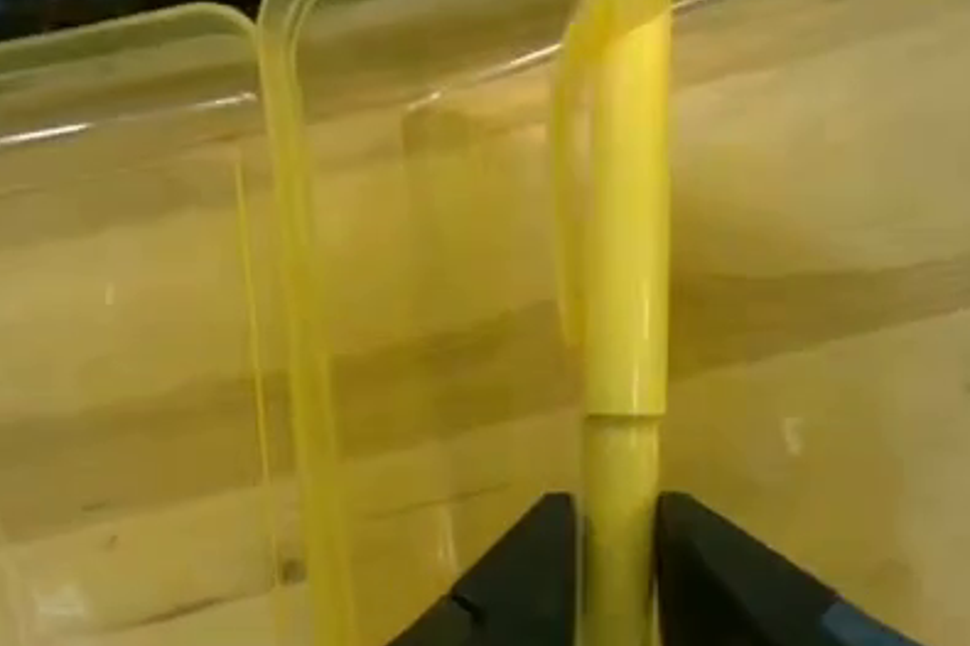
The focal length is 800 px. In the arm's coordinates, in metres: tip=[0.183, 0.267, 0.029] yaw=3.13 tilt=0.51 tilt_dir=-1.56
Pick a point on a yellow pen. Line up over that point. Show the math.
Yellow pen: pixel (620, 315)
Where the gripper would land: (628, 532)
Offset right in the image: about -0.001 m
Offset up in the image: about 0.028 m
Image right, in the arm's axes = (cos(yaw), sin(yaw)) = (cos(3.13), sin(3.13)) = (-1.000, 0.012)
Image up, in the arm's axes = (-sin(yaw), cos(yaw)) = (-0.012, -1.000)
Move = offset right * image right + offset up * image up = -0.001 * (-1.000, 0.012) + 0.028 * (-0.012, -1.000) = (0.001, -0.028) m
Goal = tip + move = (0.183, 0.267) + (0.001, -0.028) = (0.184, 0.239) m
Distance to move = sqrt(0.001^2 + (-0.028)^2) = 0.028 m
Lined up to begin with (within 0.02 m)? 0.028 >= 0.02, so no
